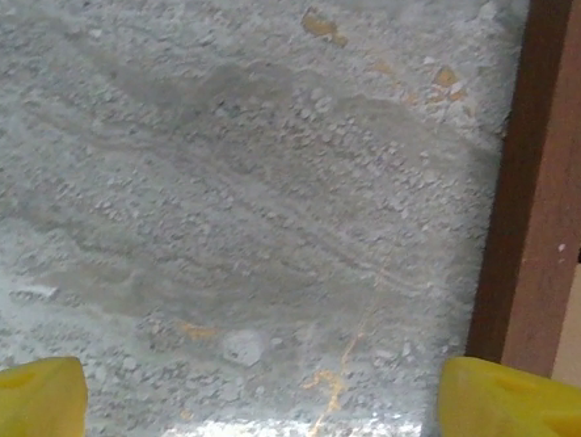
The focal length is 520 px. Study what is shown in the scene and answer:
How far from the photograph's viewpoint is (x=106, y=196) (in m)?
0.120

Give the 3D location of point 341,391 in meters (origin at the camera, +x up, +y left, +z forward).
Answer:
(-0.047, -0.014, 0.143)

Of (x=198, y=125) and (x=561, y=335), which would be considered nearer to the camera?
(x=198, y=125)

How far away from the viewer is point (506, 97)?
132 mm

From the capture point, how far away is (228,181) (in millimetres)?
124

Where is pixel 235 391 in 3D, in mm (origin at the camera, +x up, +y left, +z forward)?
(-46, 15, 138)

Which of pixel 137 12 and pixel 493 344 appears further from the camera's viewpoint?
pixel 493 344

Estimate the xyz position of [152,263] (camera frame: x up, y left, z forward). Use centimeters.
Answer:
(-1.1, 3.4, 12.5)

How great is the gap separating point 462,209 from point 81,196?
9.6 centimetres

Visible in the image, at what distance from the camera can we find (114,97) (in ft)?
0.376

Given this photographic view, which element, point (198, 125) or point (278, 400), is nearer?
point (198, 125)

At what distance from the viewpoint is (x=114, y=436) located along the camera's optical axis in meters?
0.134

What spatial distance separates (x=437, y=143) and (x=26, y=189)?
10.1 centimetres

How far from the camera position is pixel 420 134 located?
13.0cm

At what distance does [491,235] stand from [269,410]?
7.5cm

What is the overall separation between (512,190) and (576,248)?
0.068 ft

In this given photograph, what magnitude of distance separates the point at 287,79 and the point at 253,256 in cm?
4.4

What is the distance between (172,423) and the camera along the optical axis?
13.6 cm

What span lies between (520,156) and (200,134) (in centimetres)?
7.9

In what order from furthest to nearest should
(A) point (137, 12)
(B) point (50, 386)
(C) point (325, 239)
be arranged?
1. (C) point (325, 239)
2. (A) point (137, 12)
3. (B) point (50, 386)

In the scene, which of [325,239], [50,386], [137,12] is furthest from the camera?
[325,239]

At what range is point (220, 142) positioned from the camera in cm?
12.2

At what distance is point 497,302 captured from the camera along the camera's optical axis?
5.35 inches
